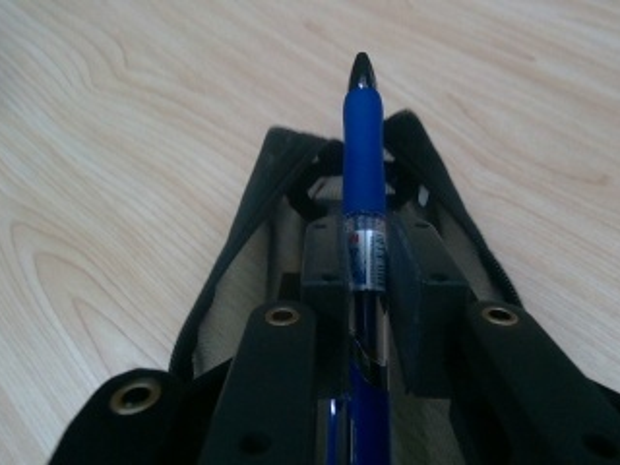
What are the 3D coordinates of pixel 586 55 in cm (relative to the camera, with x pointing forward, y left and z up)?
(25.4, -17.2, 11.1)

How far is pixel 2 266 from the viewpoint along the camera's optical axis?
22.8cm

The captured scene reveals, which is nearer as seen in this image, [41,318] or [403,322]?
[403,322]

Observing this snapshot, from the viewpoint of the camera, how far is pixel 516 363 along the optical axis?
6.0 cm

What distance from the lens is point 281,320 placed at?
7.5 cm

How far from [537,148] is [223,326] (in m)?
0.19

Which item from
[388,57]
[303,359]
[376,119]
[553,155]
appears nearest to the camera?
[303,359]

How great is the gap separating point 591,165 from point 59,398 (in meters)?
0.28

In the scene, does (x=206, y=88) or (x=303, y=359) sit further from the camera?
(x=206, y=88)

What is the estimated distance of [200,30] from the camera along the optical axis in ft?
1.00

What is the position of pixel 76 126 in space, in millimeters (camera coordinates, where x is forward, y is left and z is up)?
(271, 148, 67)

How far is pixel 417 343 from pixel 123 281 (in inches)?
7.02

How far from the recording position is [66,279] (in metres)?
0.22

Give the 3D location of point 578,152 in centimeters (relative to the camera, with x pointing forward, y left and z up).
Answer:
(22.2, -14.6, 4.4)

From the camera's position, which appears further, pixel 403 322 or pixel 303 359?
pixel 403 322

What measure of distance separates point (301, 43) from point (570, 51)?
0.568 ft

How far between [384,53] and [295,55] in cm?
5.9

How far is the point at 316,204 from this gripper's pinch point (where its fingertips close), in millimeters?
104

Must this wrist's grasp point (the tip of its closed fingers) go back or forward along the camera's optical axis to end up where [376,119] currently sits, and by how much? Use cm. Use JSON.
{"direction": "forward", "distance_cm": 4.0}

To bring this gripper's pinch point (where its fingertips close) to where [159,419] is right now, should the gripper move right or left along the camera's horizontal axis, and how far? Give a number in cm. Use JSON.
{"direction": "left", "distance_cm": 3.3}

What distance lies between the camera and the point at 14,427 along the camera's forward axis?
188mm

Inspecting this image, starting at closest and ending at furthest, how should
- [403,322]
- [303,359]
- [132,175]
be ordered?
1. [303,359]
2. [403,322]
3. [132,175]

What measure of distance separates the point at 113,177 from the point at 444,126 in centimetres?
19.4

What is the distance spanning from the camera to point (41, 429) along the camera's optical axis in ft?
0.61

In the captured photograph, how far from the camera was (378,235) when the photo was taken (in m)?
0.12

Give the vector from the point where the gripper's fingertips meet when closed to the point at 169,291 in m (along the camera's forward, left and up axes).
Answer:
(0.098, 0.082, -0.023)

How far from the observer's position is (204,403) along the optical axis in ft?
0.22
